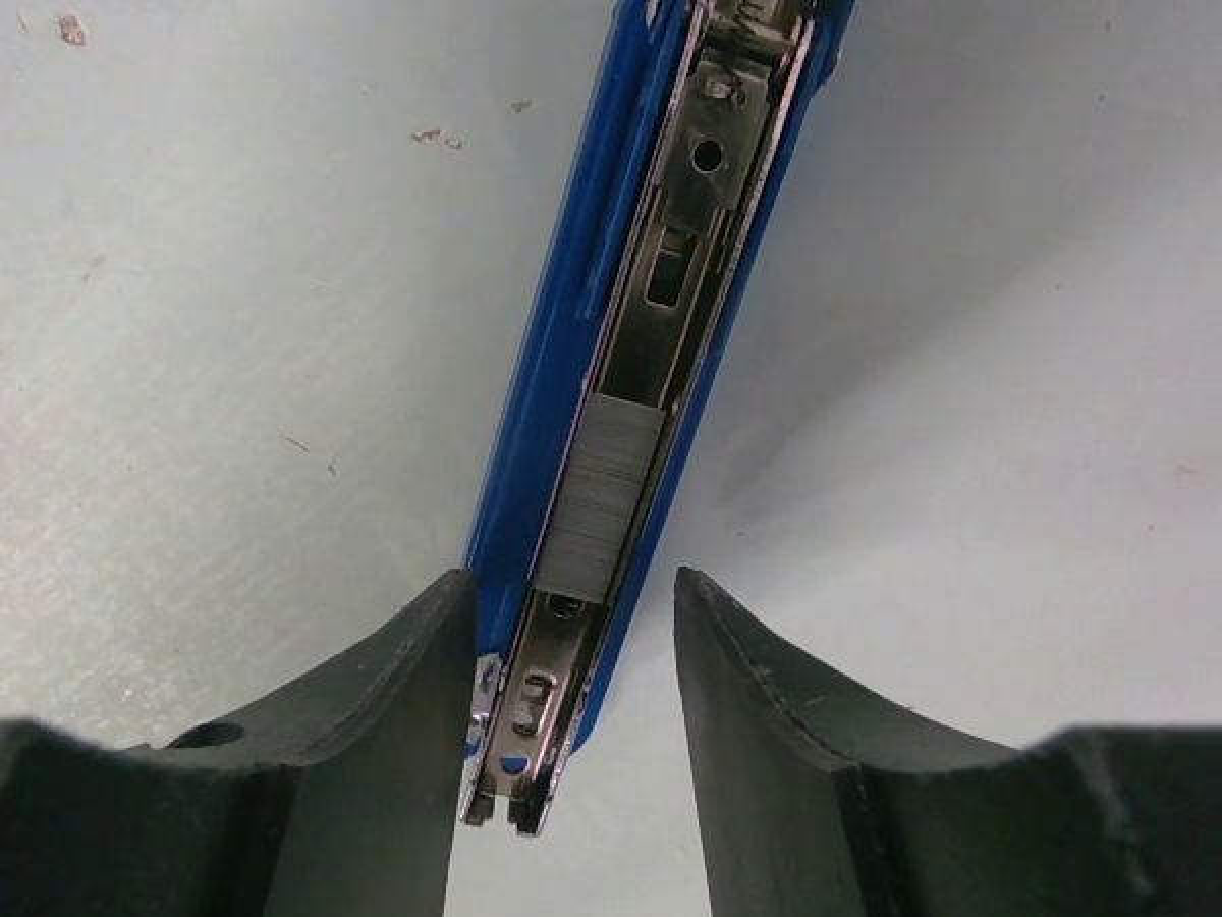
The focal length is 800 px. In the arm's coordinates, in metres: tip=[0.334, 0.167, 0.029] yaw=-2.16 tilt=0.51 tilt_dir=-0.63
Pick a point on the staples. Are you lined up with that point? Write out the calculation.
Staples: at (601, 500)
Where the gripper would land: (573, 585)
Error right in the picture ≈ 0.005 m
Error up in the picture ≈ 0.021 m
Picture right, in the arm's axes = (cos(yaw), sin(yaw)) = (cos(-2.16), sin(-2.16)) = (-0.556, -0.831)
Picture up, in the arm's axes = (-sin(yaw), cos(yaw)) = (0.831, -0.556)
Move = error right * picture right + error up * picture up = 0.005 * (-0.556, -0.831) + 0.021 * (0.831, -0.556) = (0.015, -0.016) m
Target = tip + move = (0.334, 0.167) + (0.015, -0.016) = (0.349, 0.151) m
Length of the move = sqrt(0.015^2 + (-0.016)^2) = 0.022 m
Lined up (within 0.02 m)? 0.022 >= 0.02, so no
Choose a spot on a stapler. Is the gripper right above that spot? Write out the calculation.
Stapler: at (554, 347)
Where the gripper would land: (573, 585)
Error right in the picture ≈ -0.002 m
Error up in the picture ≈ 0.046 m
Picture right, in the arm's axes = (cos(yaw), sin(yaw)) = (cos(-2.16), sin(-2.16)) = (-0.556, -0.831)
Picture up, in the arm's axes = (-sin(yaw), cos(yaw)) = (0.831, -0.556)
Move = error right * picture right + error up * picture up = -0.002 * (-0.556, -0.831) + 0.046 * (0.831, -0.556) = (0.039, -0.024) m
Target = tip + move = (0.334, 0.167) + (0.039, -0.024) = (0.373, 0.143) m
Length of the move = sqrt(0.039^2 + (-0.024)^2) = 0.046 m
Lined up (within 0.02 m)? 0.046 >= 0.02, so no
